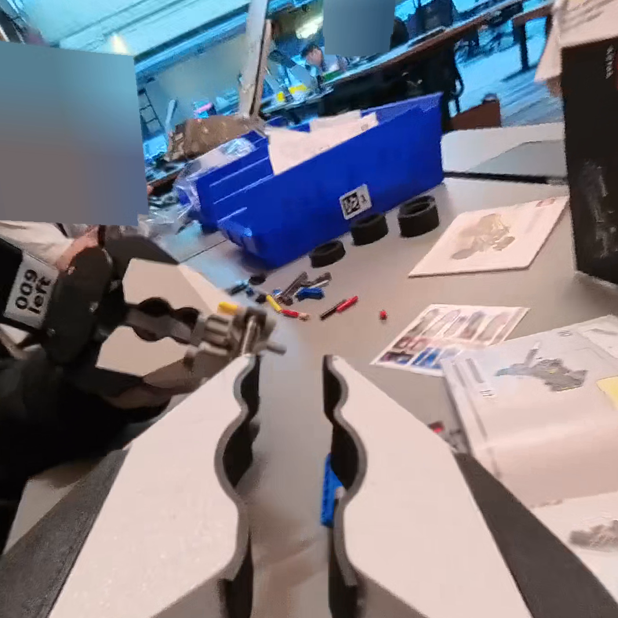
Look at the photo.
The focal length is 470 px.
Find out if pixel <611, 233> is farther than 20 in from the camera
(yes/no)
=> no
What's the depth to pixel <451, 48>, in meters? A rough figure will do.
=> 3.57
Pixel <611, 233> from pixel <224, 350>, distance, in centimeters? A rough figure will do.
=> 26
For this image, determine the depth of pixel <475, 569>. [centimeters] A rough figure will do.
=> 6
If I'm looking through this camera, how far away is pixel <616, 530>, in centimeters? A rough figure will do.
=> 17
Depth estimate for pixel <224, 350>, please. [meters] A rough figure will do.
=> 0.19
